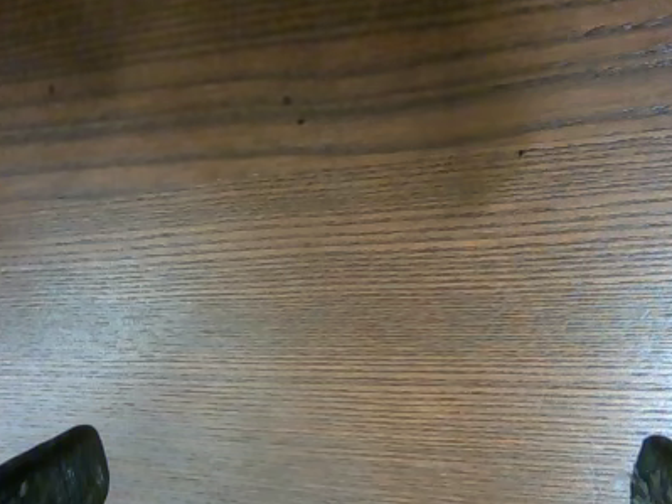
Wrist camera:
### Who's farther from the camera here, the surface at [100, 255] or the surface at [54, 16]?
surface at [100, 255]

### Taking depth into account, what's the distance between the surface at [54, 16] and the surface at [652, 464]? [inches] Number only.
7.2

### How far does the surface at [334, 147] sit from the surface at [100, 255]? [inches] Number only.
3.6

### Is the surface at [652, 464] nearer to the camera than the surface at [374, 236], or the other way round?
surface at [652, 464]

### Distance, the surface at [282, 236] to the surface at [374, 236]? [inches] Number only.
1.1

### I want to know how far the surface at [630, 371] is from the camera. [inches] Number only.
5.7

